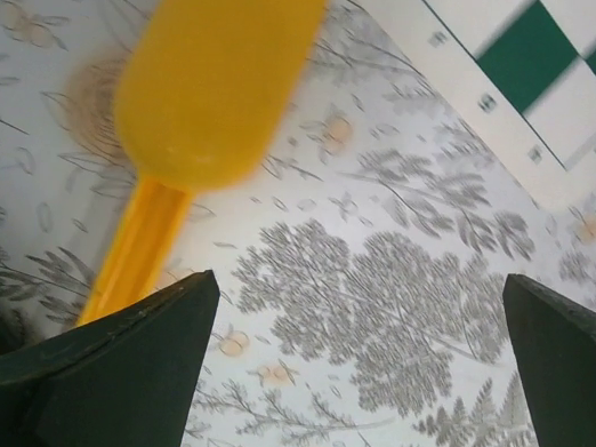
<question>Quick sanity check: is the yellow scoop at (222,57) closer than 20 centimeters to the end effector tips?
A. Yes
B. No</question>
<answer>A</answer>
